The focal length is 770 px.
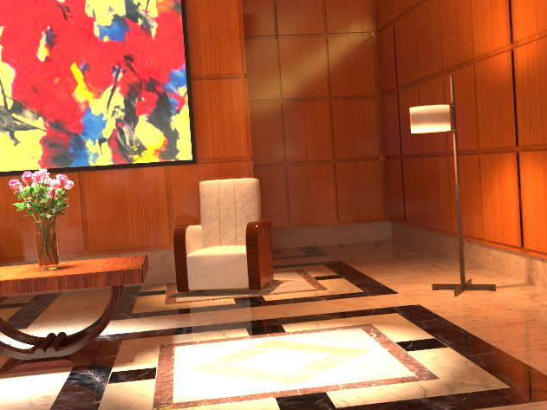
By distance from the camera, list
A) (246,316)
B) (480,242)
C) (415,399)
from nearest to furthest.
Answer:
(415,399)
(246,316)
(480,242)

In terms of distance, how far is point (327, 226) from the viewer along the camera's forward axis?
9863mm

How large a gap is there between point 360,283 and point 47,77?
3.42m

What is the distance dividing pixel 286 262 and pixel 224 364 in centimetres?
424

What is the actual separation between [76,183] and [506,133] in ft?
12.9

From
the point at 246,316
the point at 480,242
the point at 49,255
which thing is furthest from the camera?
the point at 480,242

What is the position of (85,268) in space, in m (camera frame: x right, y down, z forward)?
(-1.10, 0.37, 4.55)

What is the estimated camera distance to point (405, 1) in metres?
8.50

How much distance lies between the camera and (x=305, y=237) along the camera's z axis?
387 inches

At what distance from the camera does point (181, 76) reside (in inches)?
287

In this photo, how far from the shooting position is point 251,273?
21.1 ft

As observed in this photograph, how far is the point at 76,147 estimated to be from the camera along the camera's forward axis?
7208 millimetres

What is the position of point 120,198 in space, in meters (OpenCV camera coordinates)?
(-1.44, -0.07, 7.34)

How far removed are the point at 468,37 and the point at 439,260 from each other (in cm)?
226

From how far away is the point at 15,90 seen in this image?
712 centimetres

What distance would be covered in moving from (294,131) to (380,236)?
5.82 ft

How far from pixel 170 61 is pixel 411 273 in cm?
299

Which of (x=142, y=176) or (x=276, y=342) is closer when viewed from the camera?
(x=276, y=342)

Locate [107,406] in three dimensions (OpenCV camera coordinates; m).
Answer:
(-0.77, 0.93, 3.60)

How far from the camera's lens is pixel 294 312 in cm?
553

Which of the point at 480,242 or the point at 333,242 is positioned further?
the point at 333,242

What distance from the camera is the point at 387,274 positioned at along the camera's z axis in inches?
276
